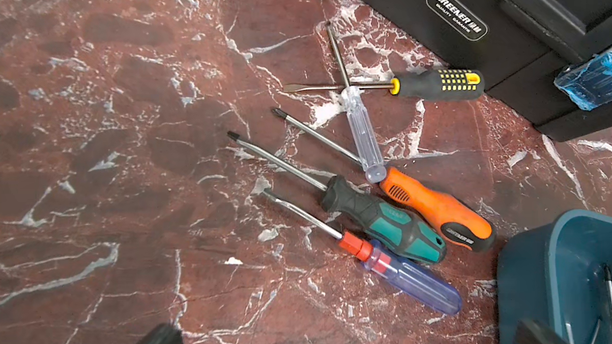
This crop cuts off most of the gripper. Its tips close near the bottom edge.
Q1. How far should I advance the hand so its fingertips are level with the teal storage box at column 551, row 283? (in cm)
A1. 10 cm more.

Q2. Relative to my fingertips, how far to the side is the orange screwdriver at column 461, row 227? (in cm)
A2. 9 cm to the right, more or less.

Q3. Distance the end effector must still advance to come level with the orange screwdriver at column 461, row 227? (in cm)
A3. 15 cm forward.

Q4. I need to center on the teal storage box. Shift left or right?
A4. The answer is right.

